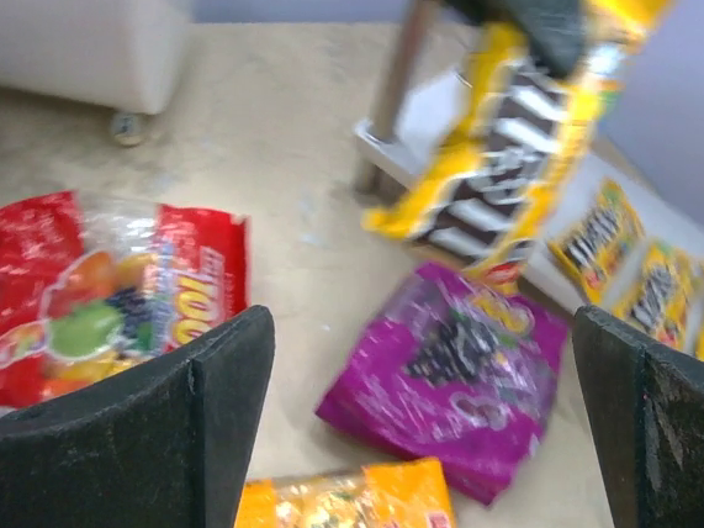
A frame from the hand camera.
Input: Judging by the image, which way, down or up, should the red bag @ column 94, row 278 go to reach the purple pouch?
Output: down
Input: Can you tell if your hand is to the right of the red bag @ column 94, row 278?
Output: yes
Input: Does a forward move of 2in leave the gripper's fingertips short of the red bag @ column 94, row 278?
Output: yes
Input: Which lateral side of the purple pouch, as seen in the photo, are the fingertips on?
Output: left
